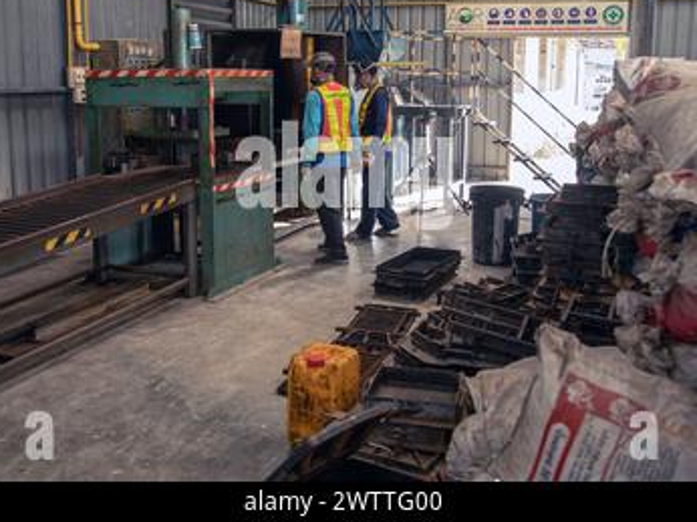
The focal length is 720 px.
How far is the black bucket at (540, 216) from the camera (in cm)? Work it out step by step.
Endpoints: (548, 192), (531, 233)
Physical size ≈ 43.3 cm
Apparent size = √((548 − 531)² + (233 − 192)²) = 44 px
Distance = focal length × physical size ÷ apparent size = 720 × 43.3 ÷ 44 = 708.5 cm
